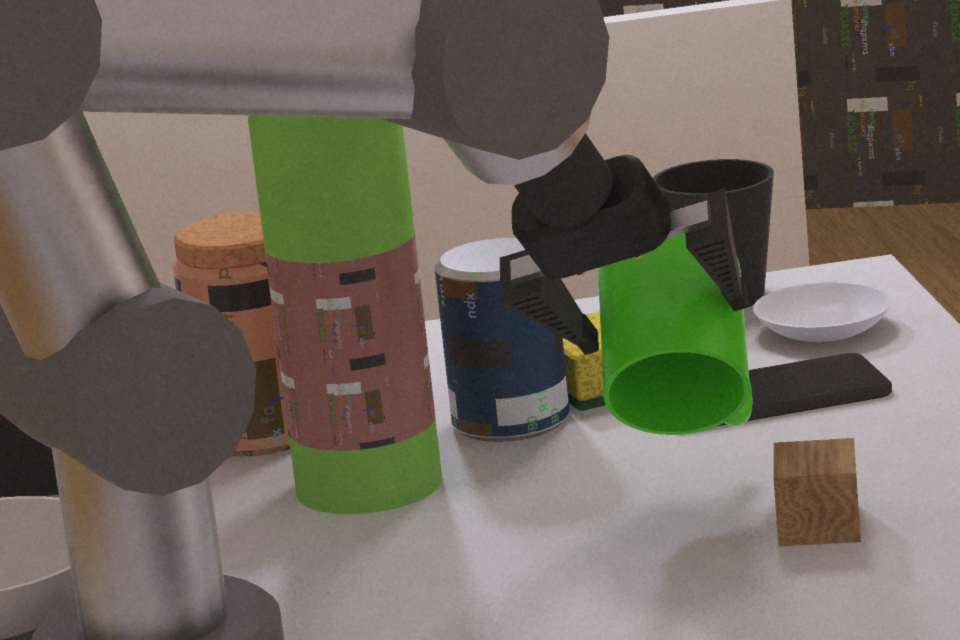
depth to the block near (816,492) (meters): 1.65
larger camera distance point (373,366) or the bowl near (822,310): bowl near (822,310)
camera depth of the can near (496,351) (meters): 1.83
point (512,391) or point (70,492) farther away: point (512,391)
